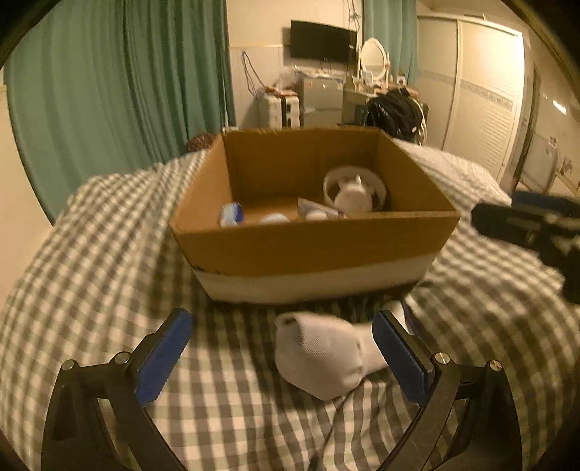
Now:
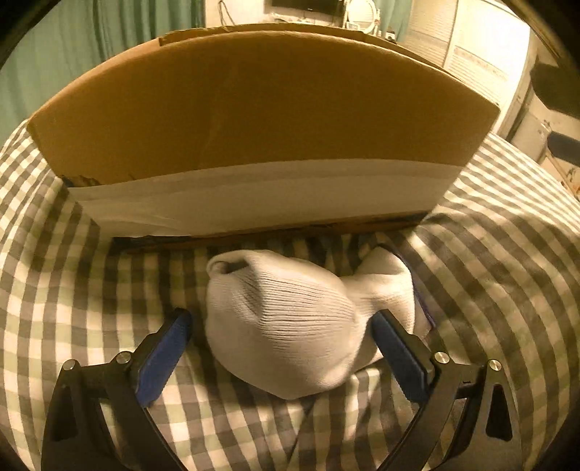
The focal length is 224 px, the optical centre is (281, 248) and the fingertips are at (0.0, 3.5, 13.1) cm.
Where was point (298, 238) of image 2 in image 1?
[333, 302]
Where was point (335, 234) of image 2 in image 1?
[358, 298]
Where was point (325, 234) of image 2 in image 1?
[352, 298]
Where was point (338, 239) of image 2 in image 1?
[360, 301]
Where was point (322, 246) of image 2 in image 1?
[349, 305]
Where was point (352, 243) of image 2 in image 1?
[368, 303]
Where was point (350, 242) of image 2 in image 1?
[367, 302]
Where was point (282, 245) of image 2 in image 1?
[323, 306]
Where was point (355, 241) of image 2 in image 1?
[371, 301]
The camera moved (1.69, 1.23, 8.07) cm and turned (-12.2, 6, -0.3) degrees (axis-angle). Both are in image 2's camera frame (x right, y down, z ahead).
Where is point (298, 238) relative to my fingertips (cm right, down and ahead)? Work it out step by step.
Same point in image 1: (333, 302)
Lens distortion: too large to triangulate
Estimated depth ≈ 13.8 cm
Right of the camera = (x - centre x) × depth / focal length = (298 - 281) × 13.8 / 224 = 1.0 cm
Down from the camera = (y - centre y) × depth / focal length = (238 - 248) × 13.8 / 224 = -0.6 cm
From the fingertips = (right, down, depth) - fingertips = (1.0, -0.6, 13.8) - (0.0, 3.5, 13.1) = (1.0, -4.1, 0.7) cm
If I closed now, would that point be between the fingertips? no
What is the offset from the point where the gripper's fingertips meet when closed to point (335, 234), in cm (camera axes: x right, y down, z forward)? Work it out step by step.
Same point in image 1: (358, 298)
Lens distortion: too large to triangulate
Estimated depth ≈ 13.8 cm
Right of the camera = (x - centre x) × depth / focal length = (335 - 281) × 13.8 / 224 = 3.3 cm
Down from the camera = (y - centre y) × depth / focal length = (234 - 248) × 13.8 / 224 = -0.9 cm
From the fingertips = (right, down, depth) - fingertips = (3.3, -0.9, 13.8) - (0.0, 3.5, 13.1) = (3.3, -4.4, 0.7) cm
If I closed now, would that point be between the fingertips? no
